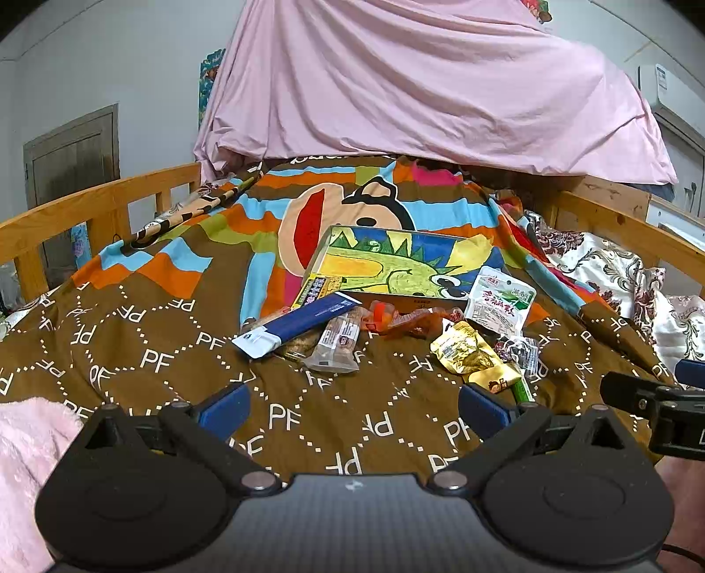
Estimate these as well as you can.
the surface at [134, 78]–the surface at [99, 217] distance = 45.2 inches.
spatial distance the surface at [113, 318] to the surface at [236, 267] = 9.5 inches.
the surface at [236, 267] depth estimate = 19.8 inches.
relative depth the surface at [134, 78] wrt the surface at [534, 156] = 7.7 inches.
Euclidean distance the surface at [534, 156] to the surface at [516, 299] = 23.3 inches.
